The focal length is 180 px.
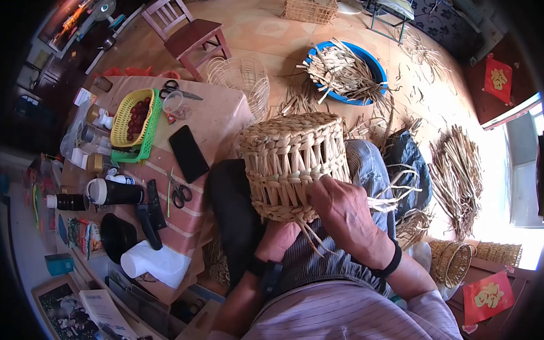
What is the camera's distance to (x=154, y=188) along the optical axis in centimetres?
45.3

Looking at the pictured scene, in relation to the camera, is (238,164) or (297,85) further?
(297,85)

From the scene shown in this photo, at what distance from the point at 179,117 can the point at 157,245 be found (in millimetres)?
383

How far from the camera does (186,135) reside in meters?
0.477

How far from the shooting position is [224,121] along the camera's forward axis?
476mm

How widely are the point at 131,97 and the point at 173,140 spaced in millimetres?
260

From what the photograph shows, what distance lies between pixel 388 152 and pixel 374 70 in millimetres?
491

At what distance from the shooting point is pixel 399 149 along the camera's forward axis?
744 millimetres

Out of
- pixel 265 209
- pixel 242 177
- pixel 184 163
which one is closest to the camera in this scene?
pixel 265 209

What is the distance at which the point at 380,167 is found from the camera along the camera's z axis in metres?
0.399

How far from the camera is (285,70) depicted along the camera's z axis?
956 millimetres

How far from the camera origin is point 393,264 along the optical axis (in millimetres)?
223

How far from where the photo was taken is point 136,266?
1.024 ft

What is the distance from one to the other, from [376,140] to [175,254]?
3.345 ft

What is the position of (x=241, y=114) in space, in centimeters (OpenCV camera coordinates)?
(-9.0, -16.4, 51.6)

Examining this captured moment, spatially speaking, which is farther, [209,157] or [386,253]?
[209,157]

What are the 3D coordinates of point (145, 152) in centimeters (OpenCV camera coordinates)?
(-38.0, -5.6, 45.0)

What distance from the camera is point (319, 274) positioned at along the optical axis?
33.1 centimetres

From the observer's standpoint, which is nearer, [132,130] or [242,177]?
[242,177]

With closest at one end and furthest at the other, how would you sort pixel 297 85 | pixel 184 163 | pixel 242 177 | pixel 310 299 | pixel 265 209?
pixel 310 299 < pixel 265 209 < pixel 242 177 < pixel 184 163 < pixel 297 85

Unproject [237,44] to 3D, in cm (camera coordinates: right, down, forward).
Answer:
(-25.4, -91.9, 108.2)

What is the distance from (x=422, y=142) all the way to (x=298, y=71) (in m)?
0.874

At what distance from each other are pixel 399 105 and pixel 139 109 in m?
1.330
